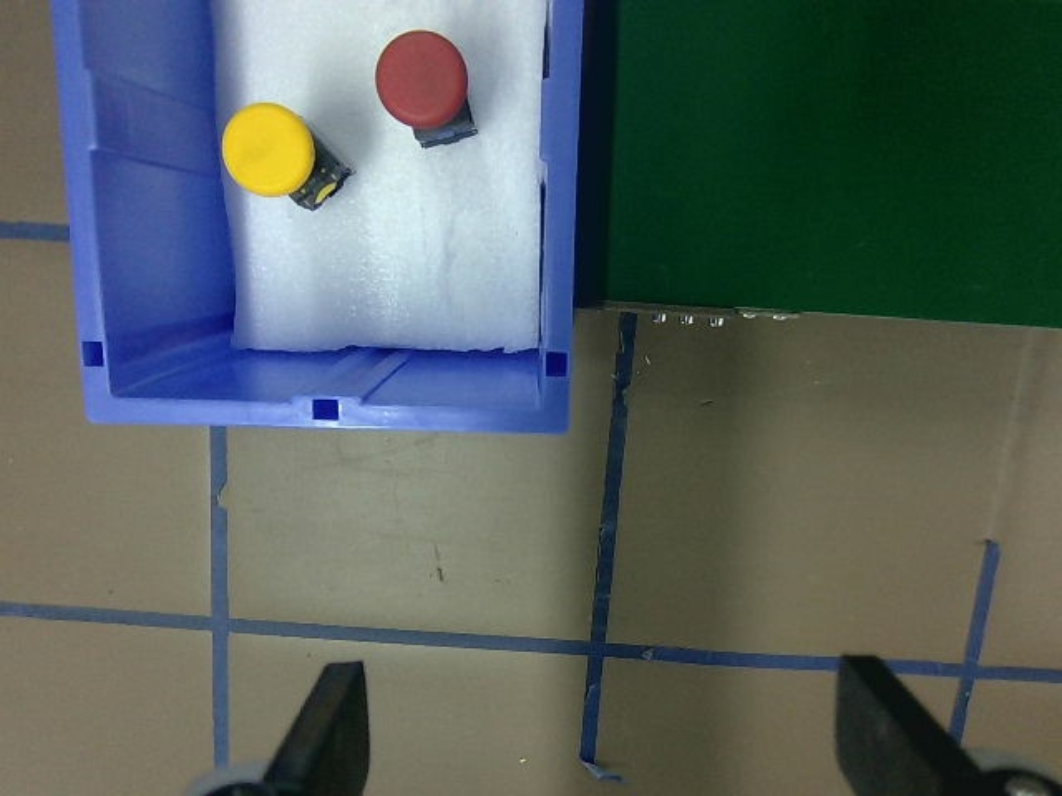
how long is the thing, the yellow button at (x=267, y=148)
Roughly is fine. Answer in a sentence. The object referred to as the yellow button at (x=267, y=148) is roughly 6 centimetres long.
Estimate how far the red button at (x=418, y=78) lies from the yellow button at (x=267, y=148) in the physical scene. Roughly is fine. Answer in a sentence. The estimated distance from the red button at (x=418, y=78) to the yellow button at (x=267, y=148) is 7 centimetres.
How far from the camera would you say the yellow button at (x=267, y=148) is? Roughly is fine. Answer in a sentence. From where the picture was taken, the yellow button at (x=267, y=148) is about 32 centimetres away.
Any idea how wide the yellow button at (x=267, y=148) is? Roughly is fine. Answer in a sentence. The real width of the yellow button at (x=267, y=148) is roughly 4 centimetres.
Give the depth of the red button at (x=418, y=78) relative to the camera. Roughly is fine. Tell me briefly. The depth of the red button at (x=418, y=78) is 32 centimetres.
